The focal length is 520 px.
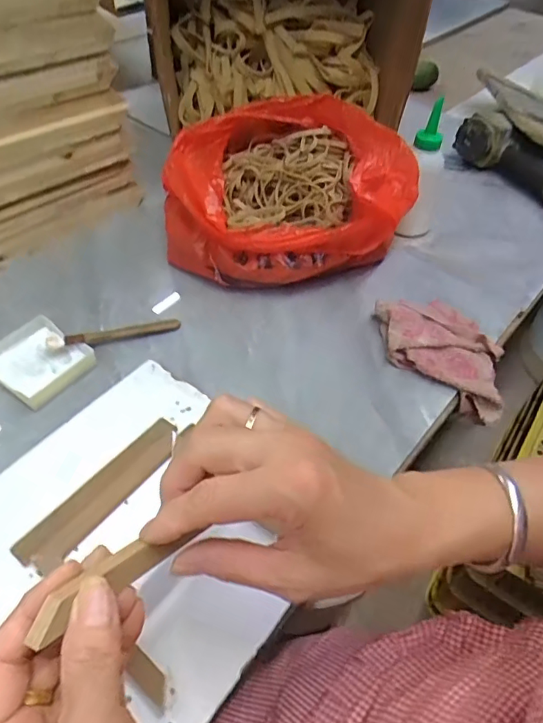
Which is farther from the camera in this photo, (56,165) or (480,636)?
(56,165)

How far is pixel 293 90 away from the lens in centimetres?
61.6

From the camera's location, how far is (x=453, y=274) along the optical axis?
588 millimetres

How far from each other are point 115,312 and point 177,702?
0.35 m

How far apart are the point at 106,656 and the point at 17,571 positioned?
0.17 metres

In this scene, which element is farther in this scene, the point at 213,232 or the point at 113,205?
the point at 113,205

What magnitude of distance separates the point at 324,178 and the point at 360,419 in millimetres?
262

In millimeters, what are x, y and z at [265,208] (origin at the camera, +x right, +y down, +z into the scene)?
(-6, -158, 532)

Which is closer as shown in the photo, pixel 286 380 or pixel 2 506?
pixel 2 506

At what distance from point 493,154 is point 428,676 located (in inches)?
26.30

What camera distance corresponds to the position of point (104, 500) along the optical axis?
0.38 metres

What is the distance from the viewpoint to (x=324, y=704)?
0.37m

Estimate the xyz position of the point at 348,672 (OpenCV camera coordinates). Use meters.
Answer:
(0.057, 0.231, 0.383)

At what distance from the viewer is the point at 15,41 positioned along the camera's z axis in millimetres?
445

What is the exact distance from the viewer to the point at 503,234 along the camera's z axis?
2.160 ft

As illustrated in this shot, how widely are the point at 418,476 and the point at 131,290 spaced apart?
14.56 inches

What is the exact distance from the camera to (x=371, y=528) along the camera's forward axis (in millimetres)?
244

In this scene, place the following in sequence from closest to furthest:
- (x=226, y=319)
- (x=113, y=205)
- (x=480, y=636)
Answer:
(x=480, y=636) → (x=226, y=319) → (x=113, y=205)

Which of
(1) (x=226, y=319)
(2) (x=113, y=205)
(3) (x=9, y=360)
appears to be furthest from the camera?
(2) (x=113, y=205)

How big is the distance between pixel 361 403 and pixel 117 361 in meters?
0.23

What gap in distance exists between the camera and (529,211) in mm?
688

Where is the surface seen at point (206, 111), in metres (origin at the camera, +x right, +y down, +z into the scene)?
(-0.078, -0.299, 0.615)

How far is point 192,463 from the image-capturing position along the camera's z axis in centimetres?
25.1
